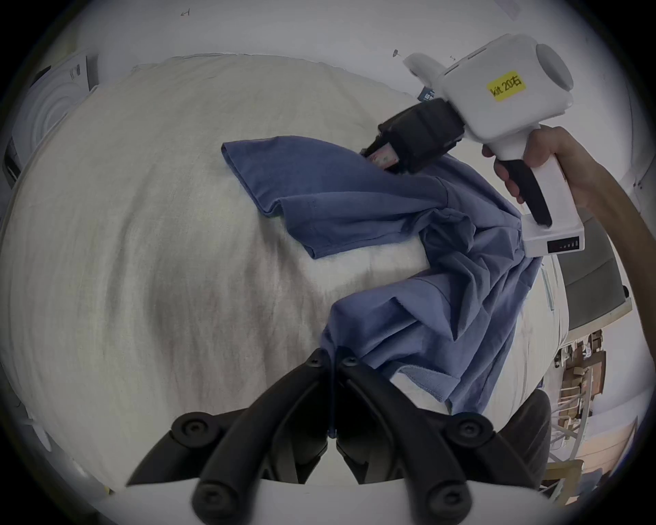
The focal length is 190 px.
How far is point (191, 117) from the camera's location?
0.139m

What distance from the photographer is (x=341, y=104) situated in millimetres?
233

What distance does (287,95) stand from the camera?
194 millimetres

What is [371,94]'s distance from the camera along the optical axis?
30.5cm
